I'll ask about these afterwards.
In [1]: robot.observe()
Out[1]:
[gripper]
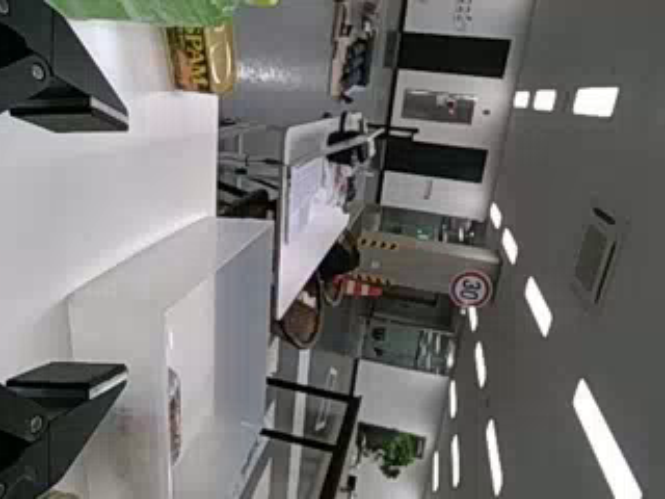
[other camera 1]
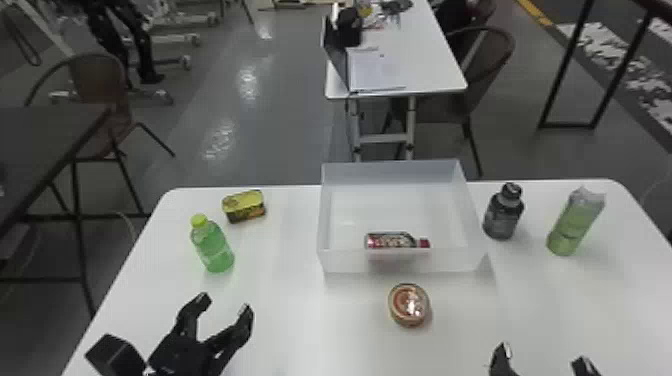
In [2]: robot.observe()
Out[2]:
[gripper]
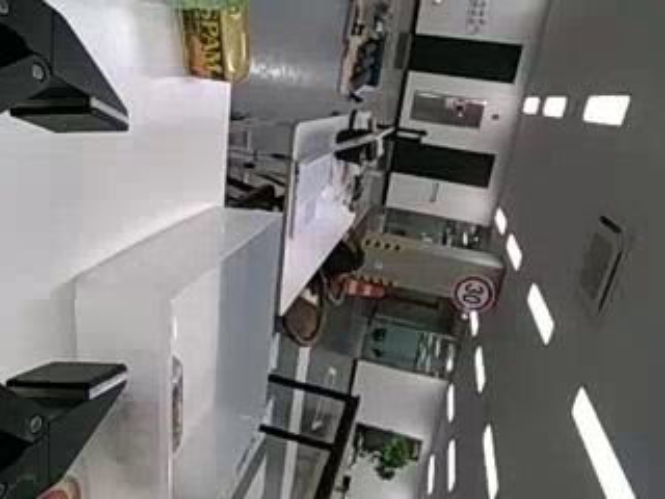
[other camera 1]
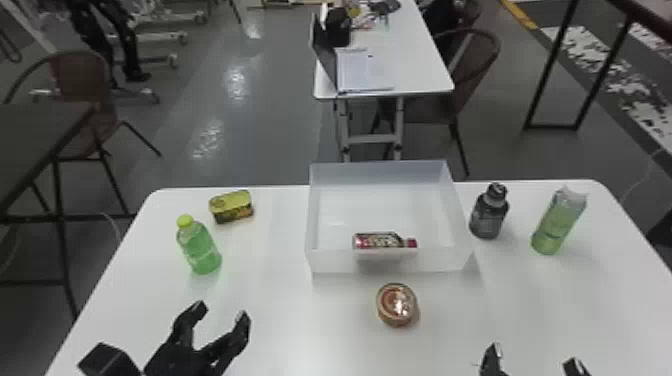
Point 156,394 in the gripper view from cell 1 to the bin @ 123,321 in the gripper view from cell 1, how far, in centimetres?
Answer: 6.5 centimetres
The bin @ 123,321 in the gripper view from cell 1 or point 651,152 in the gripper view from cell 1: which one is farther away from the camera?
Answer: point 651,152 in the gripper view from cell 1
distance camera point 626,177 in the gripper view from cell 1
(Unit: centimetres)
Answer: 384.1 centimetres
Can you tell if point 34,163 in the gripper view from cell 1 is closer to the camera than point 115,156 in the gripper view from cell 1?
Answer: yes
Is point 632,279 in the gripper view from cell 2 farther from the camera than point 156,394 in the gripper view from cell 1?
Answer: yes
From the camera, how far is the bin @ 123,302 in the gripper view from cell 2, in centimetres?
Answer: 34.5 centimetres
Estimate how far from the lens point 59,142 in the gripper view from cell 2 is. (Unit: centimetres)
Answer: 32.0 centimetres
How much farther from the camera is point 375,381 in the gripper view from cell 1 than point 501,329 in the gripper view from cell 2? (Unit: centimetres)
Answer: 415.2 centimetres
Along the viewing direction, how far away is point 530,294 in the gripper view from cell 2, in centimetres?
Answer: 612.6 centimetres
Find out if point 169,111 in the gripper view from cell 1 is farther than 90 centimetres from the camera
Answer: no
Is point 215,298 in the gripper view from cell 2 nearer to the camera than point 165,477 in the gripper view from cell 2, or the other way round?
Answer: point 165,477 in the gripper view from cell 2
